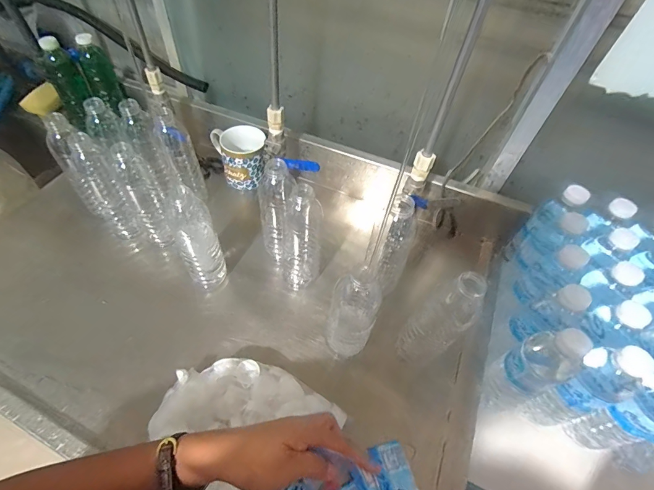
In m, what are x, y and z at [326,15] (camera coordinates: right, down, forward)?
(-0.004, -0.384, 0.586)

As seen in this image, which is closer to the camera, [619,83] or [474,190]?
[619,83]

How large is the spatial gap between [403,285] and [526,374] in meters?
0.31

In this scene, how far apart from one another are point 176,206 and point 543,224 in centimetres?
55.1

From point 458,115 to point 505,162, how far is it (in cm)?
11.4

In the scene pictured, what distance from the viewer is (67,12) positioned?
793mm

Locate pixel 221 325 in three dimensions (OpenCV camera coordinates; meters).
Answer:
(-0.173, 0.131, 0.569)

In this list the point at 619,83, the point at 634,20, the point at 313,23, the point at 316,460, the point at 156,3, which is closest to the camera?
the point at 316,460

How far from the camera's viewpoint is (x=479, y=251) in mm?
687

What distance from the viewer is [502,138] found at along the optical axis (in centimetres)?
62.0

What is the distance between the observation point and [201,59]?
2.456 feet

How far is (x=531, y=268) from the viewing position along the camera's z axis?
0.54m

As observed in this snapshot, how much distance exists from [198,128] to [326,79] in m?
0.34

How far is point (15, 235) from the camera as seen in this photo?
703 mm

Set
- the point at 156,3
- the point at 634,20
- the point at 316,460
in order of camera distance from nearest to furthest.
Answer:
the point at 316,460 → the point at 634,20 → the point at 156,3

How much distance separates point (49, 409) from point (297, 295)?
1.283ft

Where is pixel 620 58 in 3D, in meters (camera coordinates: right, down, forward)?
(0.360, -0.231, 0.461)

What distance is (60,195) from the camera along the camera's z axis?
0.69 metres

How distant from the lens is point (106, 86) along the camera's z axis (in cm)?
72.0

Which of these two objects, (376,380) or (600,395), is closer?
(600,395)

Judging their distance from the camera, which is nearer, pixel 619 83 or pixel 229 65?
pixel 619 83

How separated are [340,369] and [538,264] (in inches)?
12.85

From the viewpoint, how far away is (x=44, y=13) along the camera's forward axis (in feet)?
2.47
